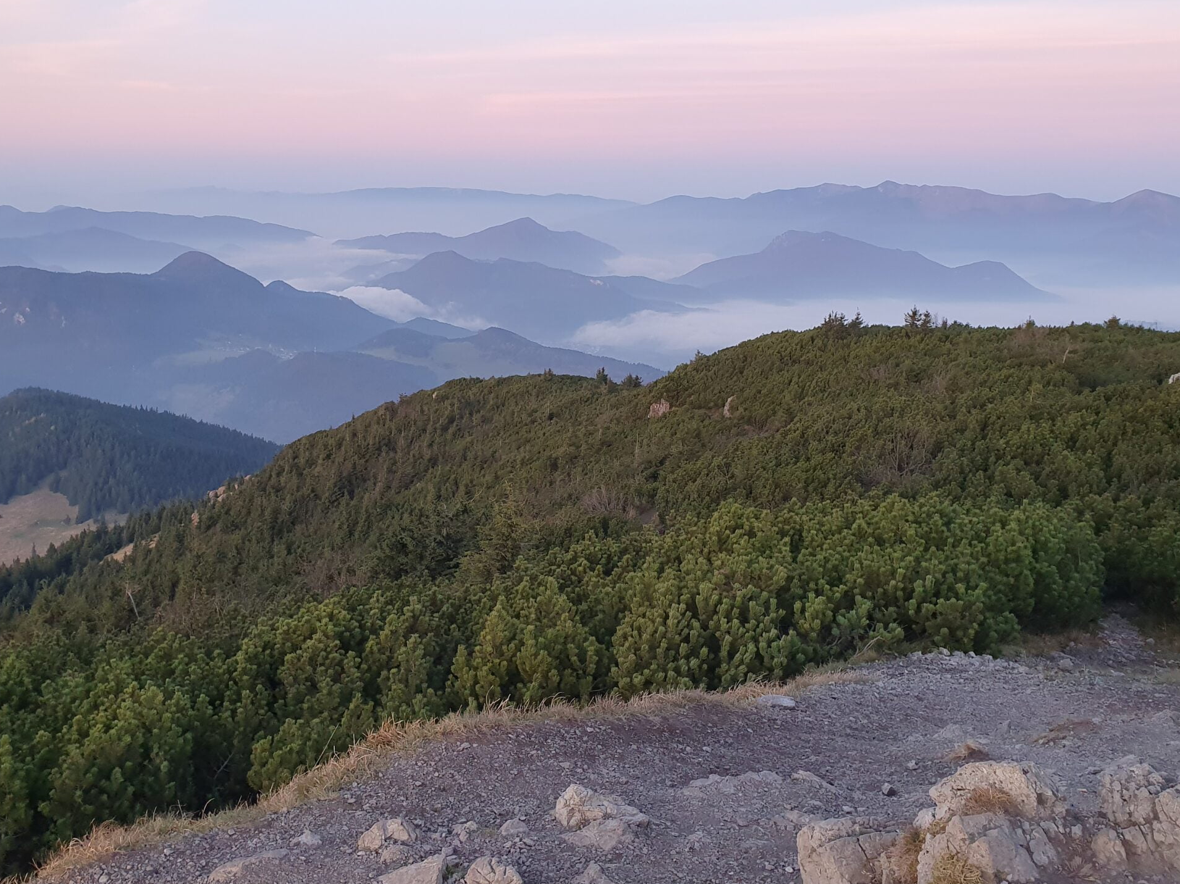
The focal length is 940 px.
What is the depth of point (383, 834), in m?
5.434
